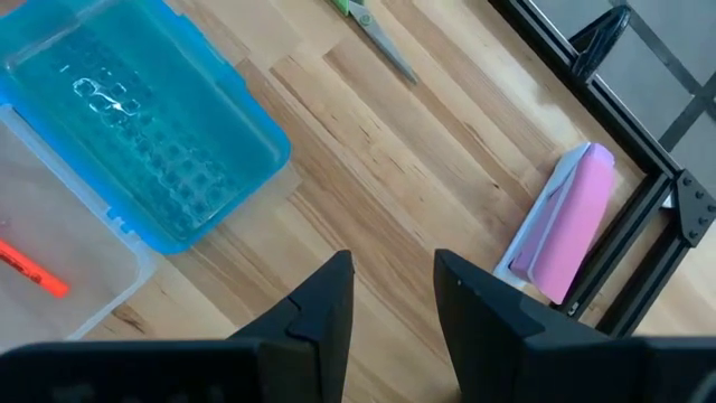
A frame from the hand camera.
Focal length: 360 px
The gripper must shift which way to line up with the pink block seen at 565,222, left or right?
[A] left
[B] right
B
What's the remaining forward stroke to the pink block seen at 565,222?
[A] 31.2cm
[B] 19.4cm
B
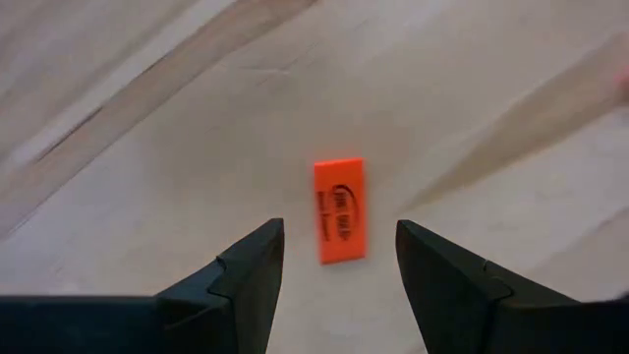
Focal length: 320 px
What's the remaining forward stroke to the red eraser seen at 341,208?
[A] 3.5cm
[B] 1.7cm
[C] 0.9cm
A
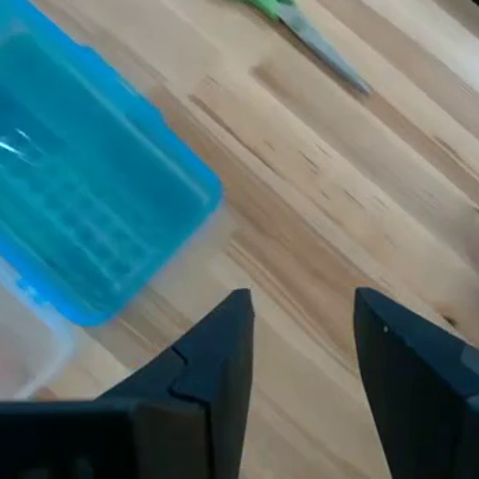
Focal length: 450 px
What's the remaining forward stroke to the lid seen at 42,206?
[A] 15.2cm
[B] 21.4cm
B
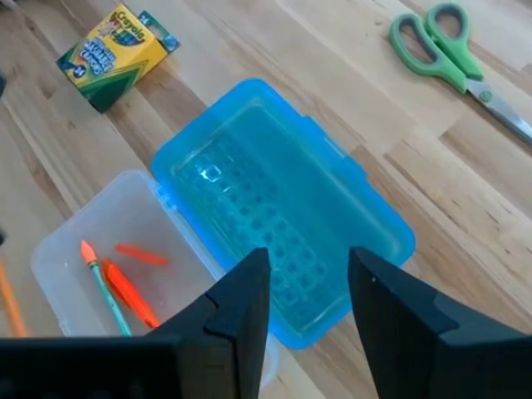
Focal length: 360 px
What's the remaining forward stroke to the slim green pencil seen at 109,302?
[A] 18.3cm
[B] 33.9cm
A
